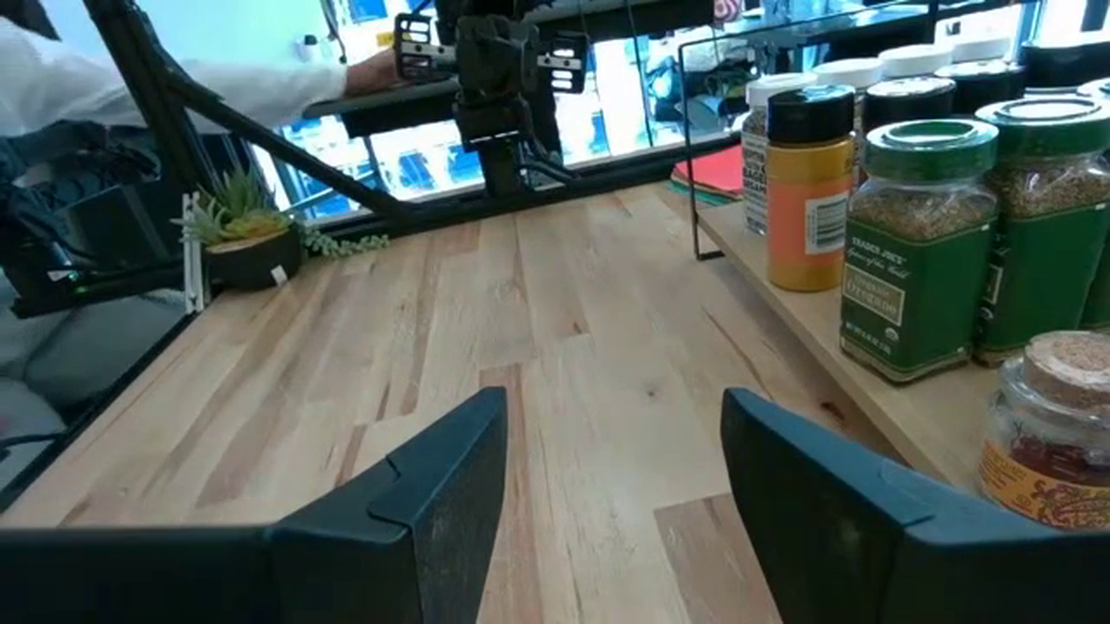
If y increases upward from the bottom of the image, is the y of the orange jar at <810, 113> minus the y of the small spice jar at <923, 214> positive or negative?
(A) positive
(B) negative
A
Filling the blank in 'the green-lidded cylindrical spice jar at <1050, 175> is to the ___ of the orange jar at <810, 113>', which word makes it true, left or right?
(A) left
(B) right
B
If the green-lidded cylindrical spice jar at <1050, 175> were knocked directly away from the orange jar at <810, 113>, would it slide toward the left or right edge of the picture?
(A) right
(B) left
A
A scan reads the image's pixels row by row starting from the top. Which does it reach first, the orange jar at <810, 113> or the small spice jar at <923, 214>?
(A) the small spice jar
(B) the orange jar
B
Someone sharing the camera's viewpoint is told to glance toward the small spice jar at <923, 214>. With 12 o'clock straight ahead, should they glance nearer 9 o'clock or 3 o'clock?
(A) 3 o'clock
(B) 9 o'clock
A
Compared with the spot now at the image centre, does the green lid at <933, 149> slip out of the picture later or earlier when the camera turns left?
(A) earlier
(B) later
A
